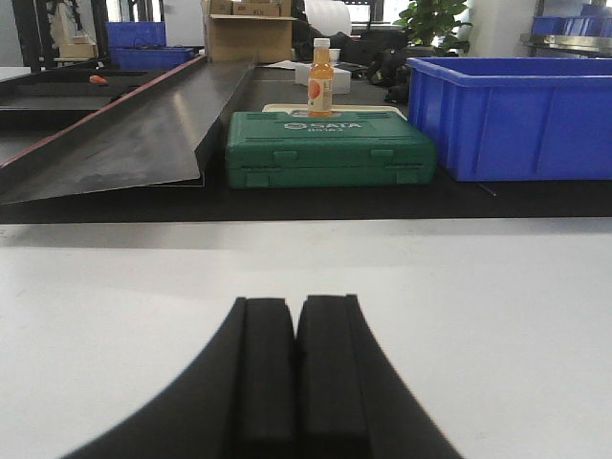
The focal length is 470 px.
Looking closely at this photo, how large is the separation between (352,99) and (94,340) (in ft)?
4.20

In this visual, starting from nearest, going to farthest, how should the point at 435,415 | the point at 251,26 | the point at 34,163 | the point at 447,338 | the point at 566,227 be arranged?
the point at 435,415
the point at 447,338
the point at 566,227
the point at 34,163
the point at 251,26

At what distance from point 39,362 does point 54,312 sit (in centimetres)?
8.4

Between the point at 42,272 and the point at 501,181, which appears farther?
the point at 501,181

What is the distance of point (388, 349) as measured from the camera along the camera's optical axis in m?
0.46

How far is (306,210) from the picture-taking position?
2.473ft

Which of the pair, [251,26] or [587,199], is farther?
[251,26]

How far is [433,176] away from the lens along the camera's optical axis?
2.668 feet

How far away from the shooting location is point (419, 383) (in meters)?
0.42

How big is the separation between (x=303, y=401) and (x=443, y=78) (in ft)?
2.64

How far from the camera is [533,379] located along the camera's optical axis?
16.83 inches

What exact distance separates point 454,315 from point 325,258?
0.18 metres

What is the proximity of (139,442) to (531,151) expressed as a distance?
826mm

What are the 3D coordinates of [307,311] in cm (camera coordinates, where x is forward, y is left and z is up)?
(10.7, -0.2, -2.4)

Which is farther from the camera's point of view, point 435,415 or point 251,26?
point 251,26

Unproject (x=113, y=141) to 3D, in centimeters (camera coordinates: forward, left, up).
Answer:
(98.4, 38.0, 13.6)

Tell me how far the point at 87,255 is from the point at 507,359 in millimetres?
519

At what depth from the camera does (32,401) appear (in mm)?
398

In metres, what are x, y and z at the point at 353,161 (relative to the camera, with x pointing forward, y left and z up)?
(0.763, -0.091, 0.074)

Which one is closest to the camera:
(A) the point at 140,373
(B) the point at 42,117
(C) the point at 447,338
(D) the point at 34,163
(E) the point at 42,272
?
(A) the point at 140,373

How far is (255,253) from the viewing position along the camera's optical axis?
25.33 inches

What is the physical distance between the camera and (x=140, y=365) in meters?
0.44

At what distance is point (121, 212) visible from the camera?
0.74 metres
